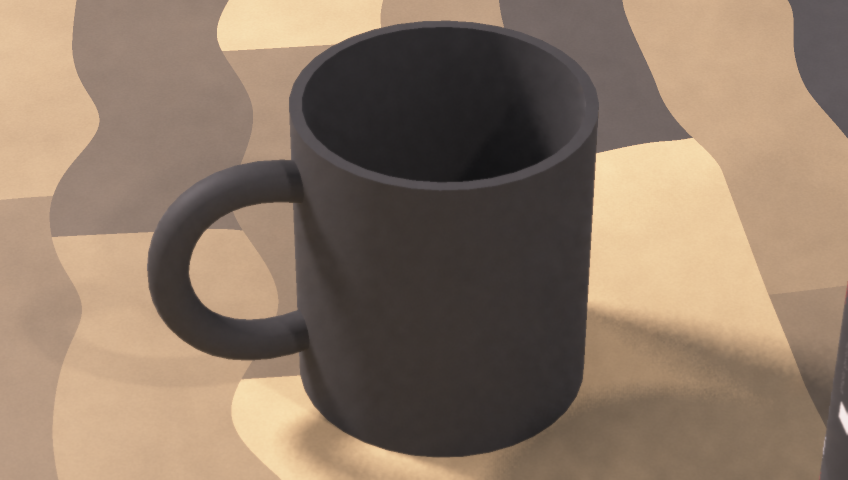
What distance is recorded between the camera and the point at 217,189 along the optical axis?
0.51m

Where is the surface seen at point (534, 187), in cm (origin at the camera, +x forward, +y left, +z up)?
(49.9, -2.5, 1.2)

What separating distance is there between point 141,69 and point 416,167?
0.14 meters

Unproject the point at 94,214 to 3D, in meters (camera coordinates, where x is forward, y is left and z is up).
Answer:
(0.619, 0.091, 0.007)

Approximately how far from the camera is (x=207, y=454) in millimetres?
540

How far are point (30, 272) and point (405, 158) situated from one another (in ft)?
0.35

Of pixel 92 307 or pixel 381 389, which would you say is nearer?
pixel 381 389

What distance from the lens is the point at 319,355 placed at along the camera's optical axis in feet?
1.77

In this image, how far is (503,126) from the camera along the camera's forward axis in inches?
22.06

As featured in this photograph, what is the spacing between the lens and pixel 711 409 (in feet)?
1.81

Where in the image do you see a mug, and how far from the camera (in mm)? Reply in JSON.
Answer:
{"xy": [418, 264], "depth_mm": 505}

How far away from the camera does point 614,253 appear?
23.81 inches

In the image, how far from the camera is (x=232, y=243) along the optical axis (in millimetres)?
608

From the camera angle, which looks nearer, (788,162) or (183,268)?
(183,268)

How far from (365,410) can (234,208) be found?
0.06m

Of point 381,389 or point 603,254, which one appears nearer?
point 381,389

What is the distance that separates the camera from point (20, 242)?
608mm

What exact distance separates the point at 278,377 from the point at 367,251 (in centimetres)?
6.8
